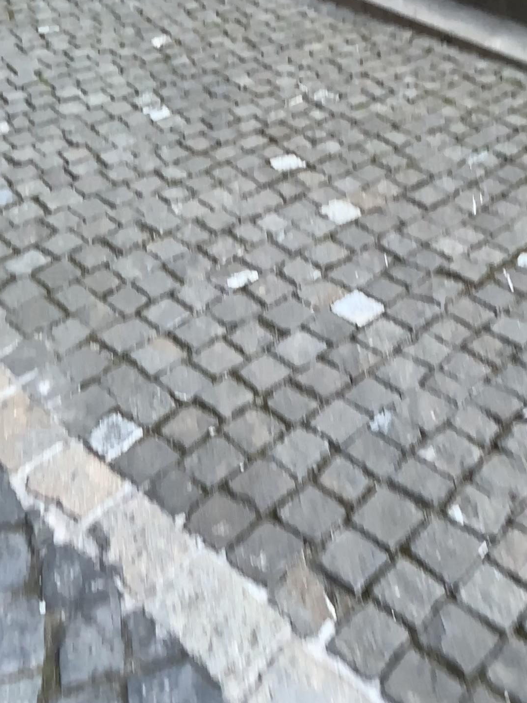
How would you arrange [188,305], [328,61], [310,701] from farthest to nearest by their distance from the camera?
[328,61], [188,305], [310,701]

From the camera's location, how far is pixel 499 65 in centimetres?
314

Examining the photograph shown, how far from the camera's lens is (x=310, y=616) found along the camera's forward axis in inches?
53.7

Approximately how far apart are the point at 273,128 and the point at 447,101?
2.24 feet

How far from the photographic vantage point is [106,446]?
1689 millimetres

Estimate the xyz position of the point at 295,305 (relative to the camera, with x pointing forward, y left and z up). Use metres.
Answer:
(2.01, -0.08, 0.12)

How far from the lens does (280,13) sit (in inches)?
147

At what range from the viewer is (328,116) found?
2839 mm

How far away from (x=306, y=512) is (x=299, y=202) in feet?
3.83

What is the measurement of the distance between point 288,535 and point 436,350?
63 centimetres

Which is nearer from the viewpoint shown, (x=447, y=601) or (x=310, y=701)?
(x=310, y=701)

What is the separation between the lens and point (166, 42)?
11.3 feet

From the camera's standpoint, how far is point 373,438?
1.66m

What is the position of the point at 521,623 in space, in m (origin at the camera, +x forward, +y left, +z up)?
(1.34, -0.44, -0.47)

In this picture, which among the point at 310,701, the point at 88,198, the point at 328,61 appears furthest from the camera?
the point at 328,61

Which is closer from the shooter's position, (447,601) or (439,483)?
(447,601)

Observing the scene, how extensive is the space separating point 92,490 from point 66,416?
23cm

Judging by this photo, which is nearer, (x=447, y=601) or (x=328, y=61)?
(x=447, y=601)

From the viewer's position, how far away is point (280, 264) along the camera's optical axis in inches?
84.5

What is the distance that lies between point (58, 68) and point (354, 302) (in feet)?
6.35

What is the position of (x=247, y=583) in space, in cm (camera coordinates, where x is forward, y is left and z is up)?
(142, 3, -42)

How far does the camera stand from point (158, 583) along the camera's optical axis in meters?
1.43

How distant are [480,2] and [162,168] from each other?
1.87 metres
